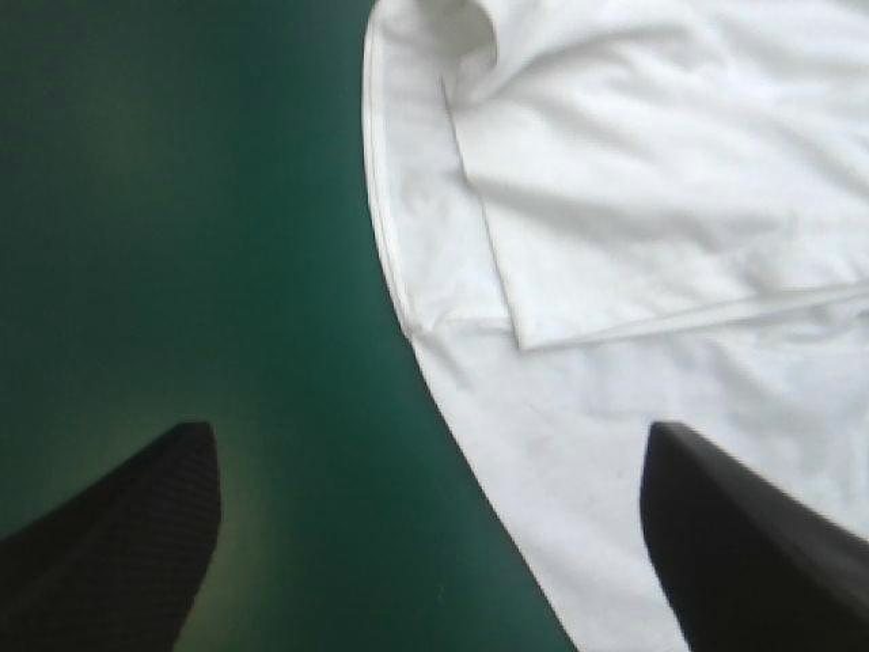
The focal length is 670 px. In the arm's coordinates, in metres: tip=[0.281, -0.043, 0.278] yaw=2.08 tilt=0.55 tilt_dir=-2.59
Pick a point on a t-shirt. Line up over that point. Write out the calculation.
T-shirt: pixel (619, 189)
Going straight down, the gripper lands at: (446, 436)
Gap right in the image ≈ 0.088 m
Gap up in the image ≈ 0.115 m
Image right, in the arm's axes = (cos(yaw), sin(yaw)) = (cos(2.08), sin(2.08)) = (-0.487, 0.873)
Image up, in the arm's axes = (-sin(yaw), cos(yaw)) = (-0.873, -0.487)
Move = gap right × image right + gap up × image up = 0.088 × (-0.487, 0.873) + 0.115 × (-0.873, -0.487) = (-0.143, 0.021) m
New position = tip + move = (0.281, -0.043) + (-0.143, 0.021) = (0.138, -0.022) m
Distance to move = √((-0.143)² + 0.021²) = 0.145 m
Lined up already (within 0.02 m)? 0.145 ≥ 0.02, so no
